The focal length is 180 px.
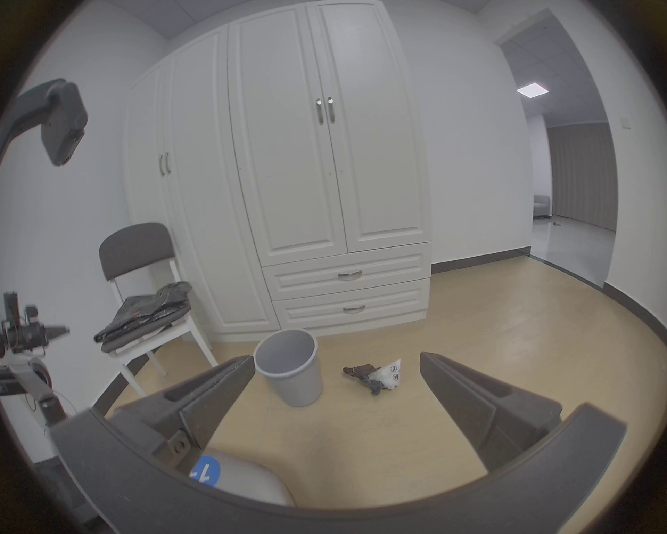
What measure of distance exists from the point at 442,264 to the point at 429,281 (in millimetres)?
736

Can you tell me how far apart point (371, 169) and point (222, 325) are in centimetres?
110.7

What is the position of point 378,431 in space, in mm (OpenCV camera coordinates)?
(148, 530, 447)

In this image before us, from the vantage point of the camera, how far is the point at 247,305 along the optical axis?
86.6cm

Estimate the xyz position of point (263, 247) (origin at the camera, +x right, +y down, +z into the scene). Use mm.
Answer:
(-309, -90, 762)

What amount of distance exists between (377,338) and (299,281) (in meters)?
0.488

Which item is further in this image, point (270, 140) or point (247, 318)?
point (247, 318)

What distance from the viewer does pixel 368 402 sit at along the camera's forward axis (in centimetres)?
55.7

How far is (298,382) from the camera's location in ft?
1.641

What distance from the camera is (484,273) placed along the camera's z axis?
1.264m

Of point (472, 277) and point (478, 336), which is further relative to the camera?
point (472, 277)

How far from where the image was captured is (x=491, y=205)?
122.7cm

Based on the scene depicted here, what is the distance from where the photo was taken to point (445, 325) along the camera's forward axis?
2.773ft

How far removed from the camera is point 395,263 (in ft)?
2.626

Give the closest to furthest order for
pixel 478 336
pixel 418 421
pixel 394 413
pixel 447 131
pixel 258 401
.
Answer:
pixel 418 421, pixel 394 413, pixel 258 401, pixel 478 336, pixel 447 131

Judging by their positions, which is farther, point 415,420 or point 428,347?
point 428,347

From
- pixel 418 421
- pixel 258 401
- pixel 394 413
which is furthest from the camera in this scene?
pixel 258 401

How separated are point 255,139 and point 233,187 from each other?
8.59 inches

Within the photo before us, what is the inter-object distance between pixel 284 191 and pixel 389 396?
2.934 ft

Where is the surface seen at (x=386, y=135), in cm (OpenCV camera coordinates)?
(21.3, -53.3, 60.8)

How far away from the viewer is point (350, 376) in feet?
2.241

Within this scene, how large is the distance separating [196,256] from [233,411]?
73.0 cm

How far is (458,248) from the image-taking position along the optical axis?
1.372 metres
